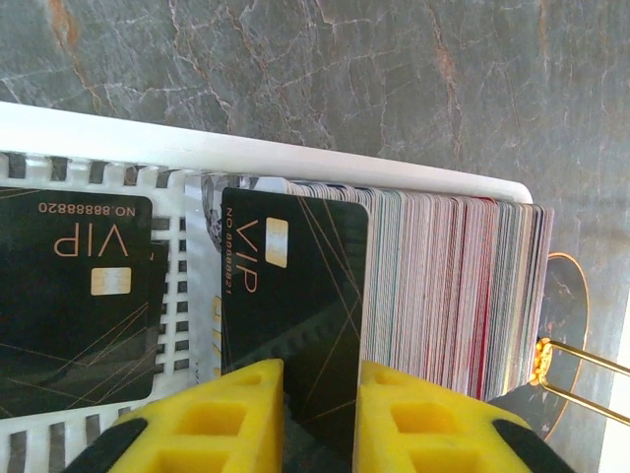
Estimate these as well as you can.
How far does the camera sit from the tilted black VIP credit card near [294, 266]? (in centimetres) 8.8 centimetres
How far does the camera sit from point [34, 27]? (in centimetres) 10.4 centimetres
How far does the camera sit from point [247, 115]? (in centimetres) 14.2 centimetres
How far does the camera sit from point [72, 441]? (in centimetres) 12.0 centimetres
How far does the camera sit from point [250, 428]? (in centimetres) 6.2 centimetres
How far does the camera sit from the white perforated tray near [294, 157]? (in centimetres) 10.8 centimetres
